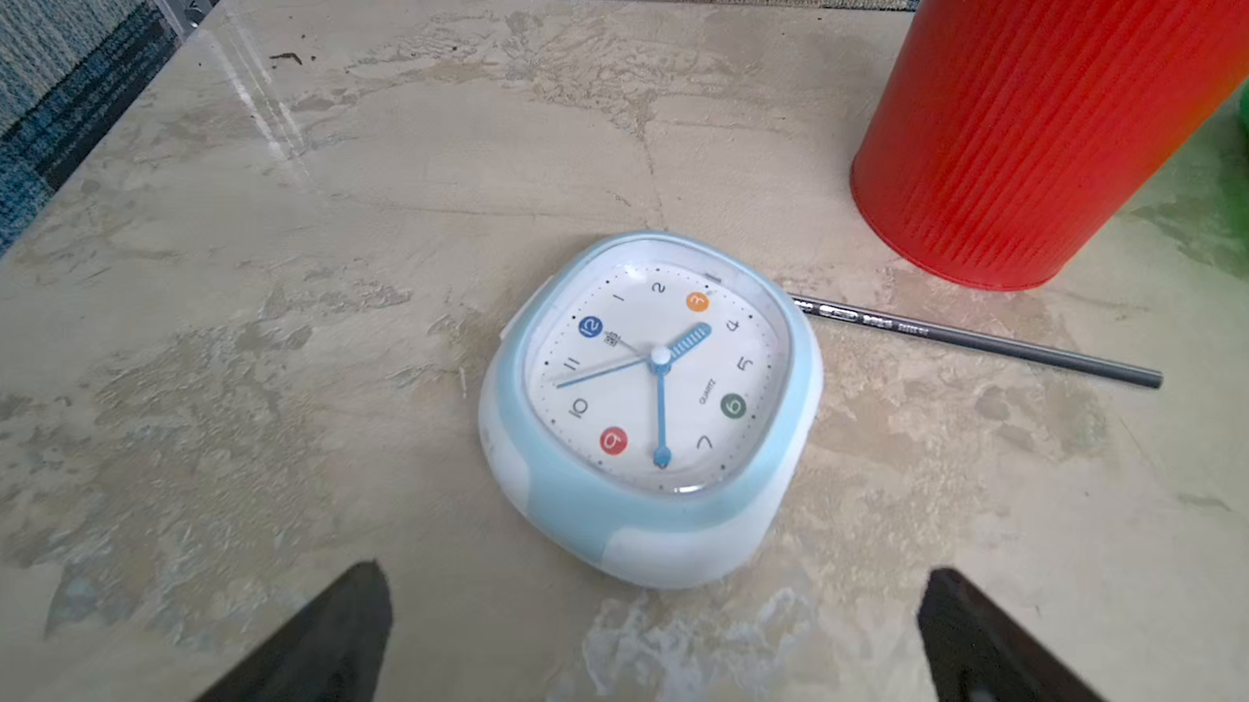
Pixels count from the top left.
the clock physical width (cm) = 8.9
